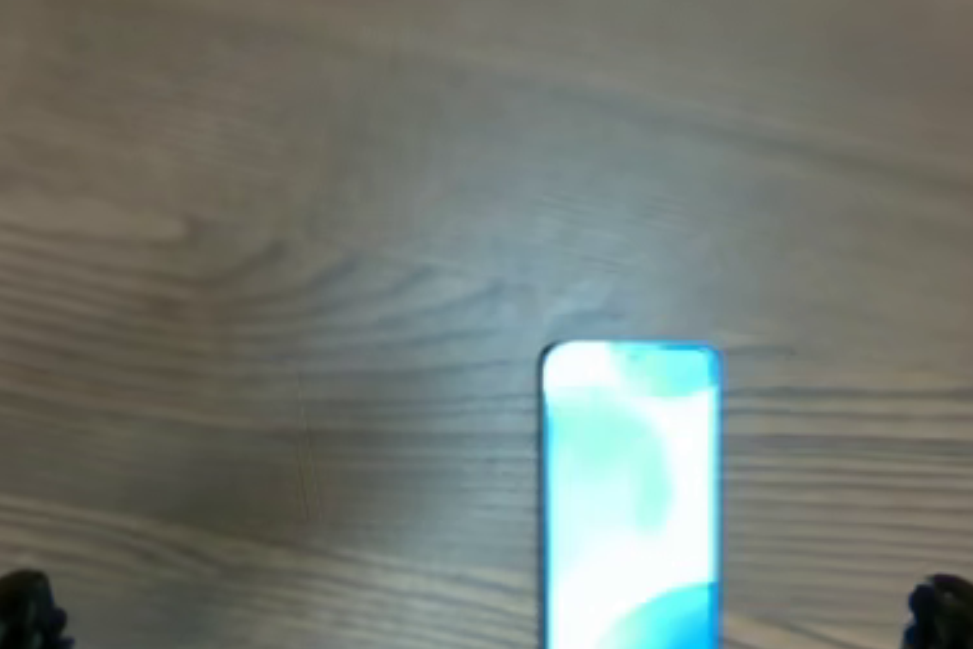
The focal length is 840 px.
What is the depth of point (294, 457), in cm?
34.4
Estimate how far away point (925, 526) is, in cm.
37.7
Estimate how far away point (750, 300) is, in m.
0.37
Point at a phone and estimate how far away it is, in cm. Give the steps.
Location: (629, 390)
Endpoints: (544, 531), (719, 531)
Span in the image = 719 - 544 = 175 px
Actual span ≈ 7.6 cm
Distance = focal length · actual span / span in the image = 840 · 7.6 / 175 = 36.5 cm
